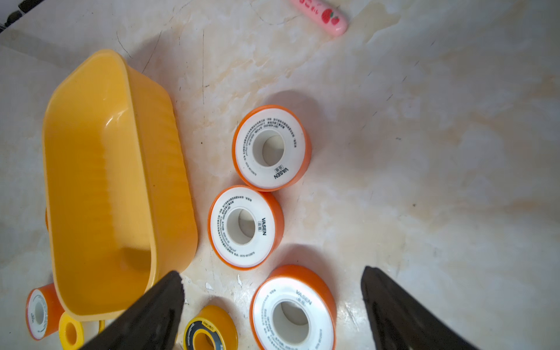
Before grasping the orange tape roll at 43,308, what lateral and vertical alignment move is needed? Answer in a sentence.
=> Shift 35.2 centimeters to the left and 22.4 centimeters down.
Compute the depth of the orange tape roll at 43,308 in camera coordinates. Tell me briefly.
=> Roughly 29.9 centimeters from the viewpoint.
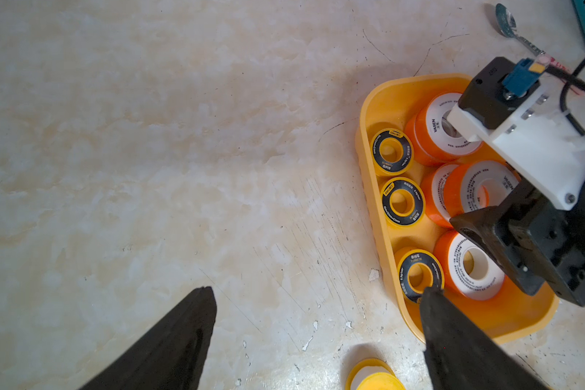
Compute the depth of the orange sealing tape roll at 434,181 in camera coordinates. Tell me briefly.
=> Roughly 27.4 centimeters from the viewpoint.
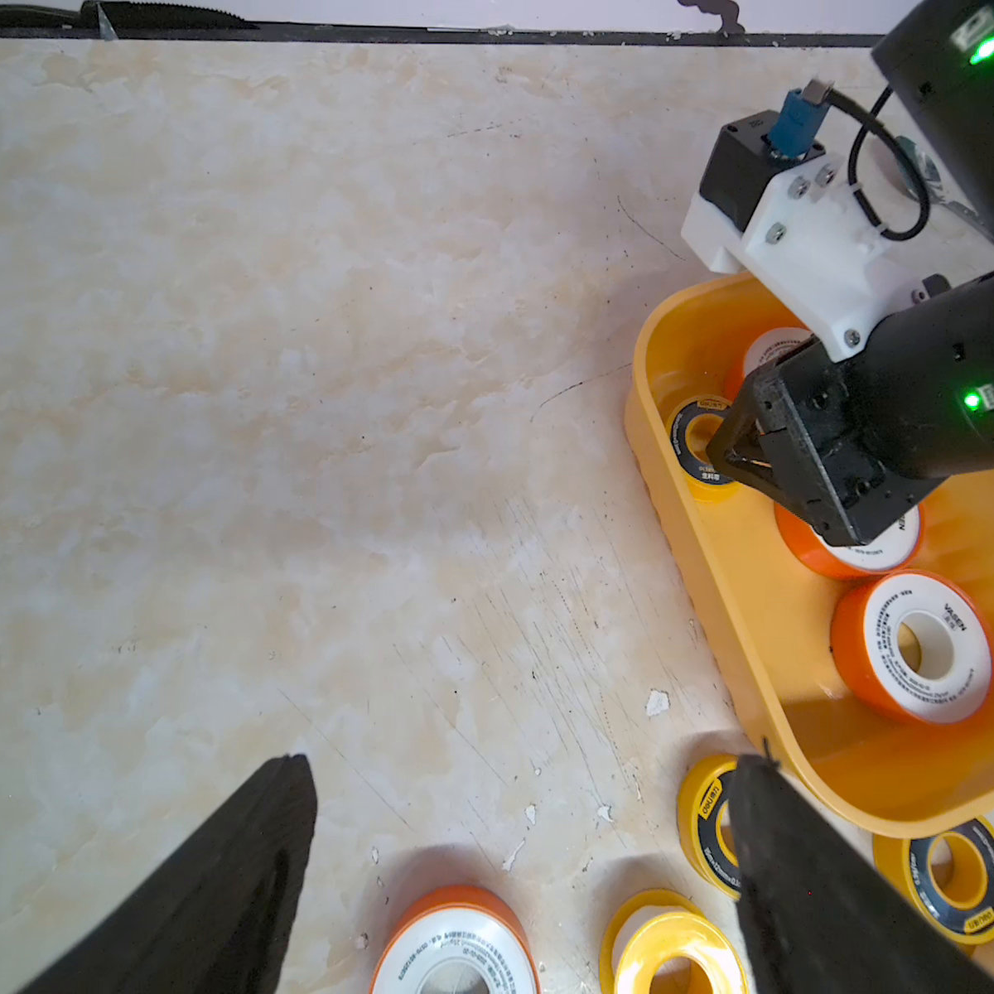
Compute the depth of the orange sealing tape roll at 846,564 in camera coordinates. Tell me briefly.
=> Roughly 28.5 centimeters from the viewpoint.
